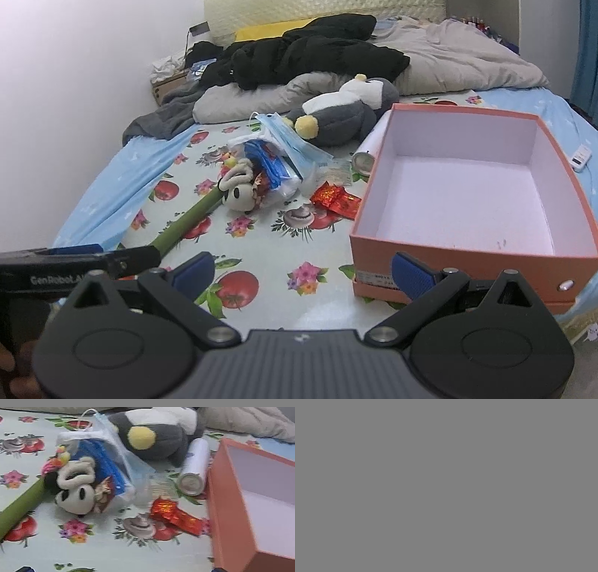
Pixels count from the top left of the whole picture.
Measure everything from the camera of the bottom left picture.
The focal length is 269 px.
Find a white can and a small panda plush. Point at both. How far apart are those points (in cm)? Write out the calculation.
White can: pixel (194, 466), depth ≈ 56.0 cm
Small panda plush: pixel (75, 493), depth ≈ 42.2 cm
Gap in the image plane ≈ 23.7 cm
Depth gap = 56.0 − 42.2 = 13.8 cm
Distance = √(gap in the image plane² + depth gap²) = √(23.7² + 13.8²) = 27.4 cm
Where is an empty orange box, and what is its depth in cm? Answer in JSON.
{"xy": [235, 520], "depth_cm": 38.9}
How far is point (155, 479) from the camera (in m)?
0.562
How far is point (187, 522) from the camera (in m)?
0.494
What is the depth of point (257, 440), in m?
0.890
